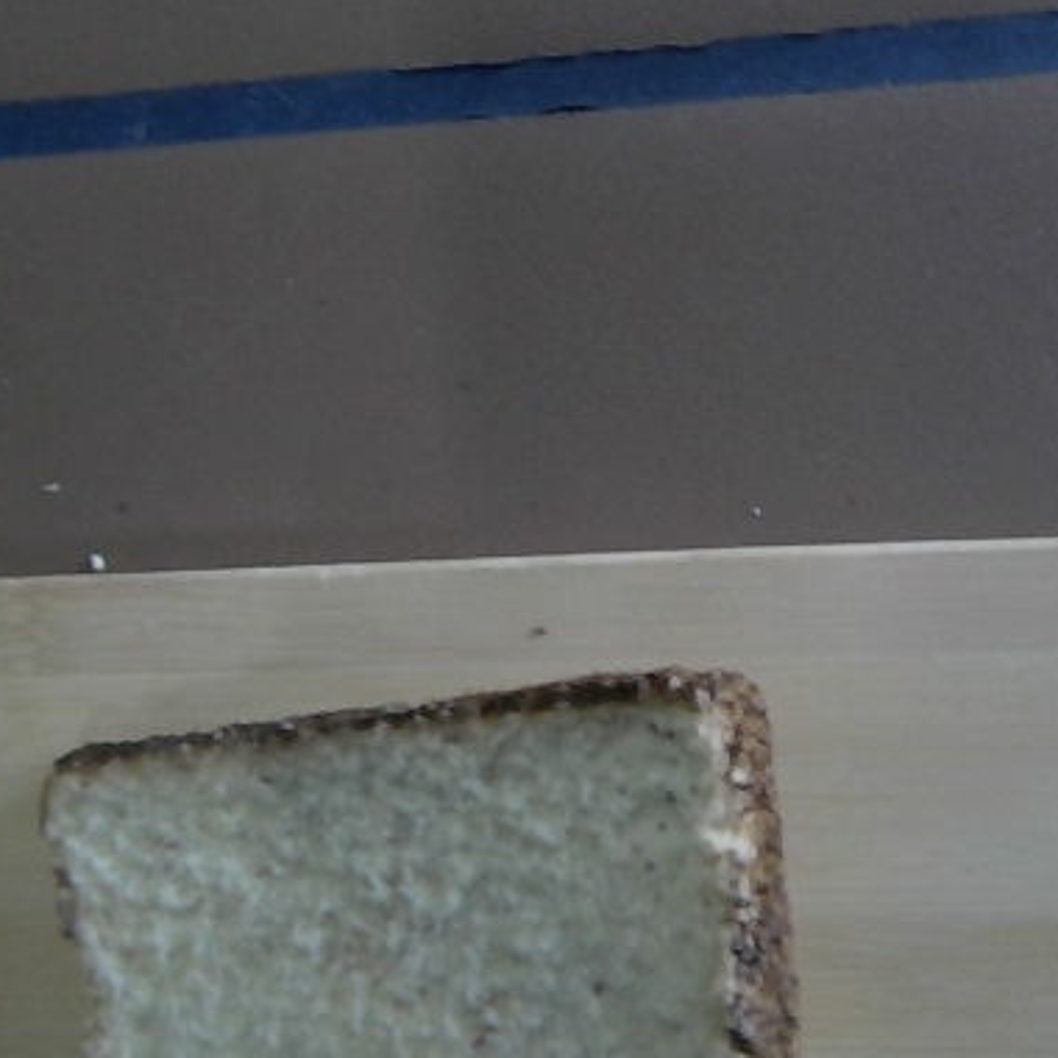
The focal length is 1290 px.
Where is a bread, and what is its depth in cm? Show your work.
Position in the image: (413, 950)
Edges: (90, 987), (790, 902)
Apparent size = sqrt((790 - 90)^2 + (987 - 902)^2) = 705 px
True size ≈ 9.7 cm
Depth = focal length * true size / apparent size = 1290 * 9.7 / 705 = 17.7 cm
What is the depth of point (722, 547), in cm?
21.3
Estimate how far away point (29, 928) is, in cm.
20.7
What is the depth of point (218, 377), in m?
0.226
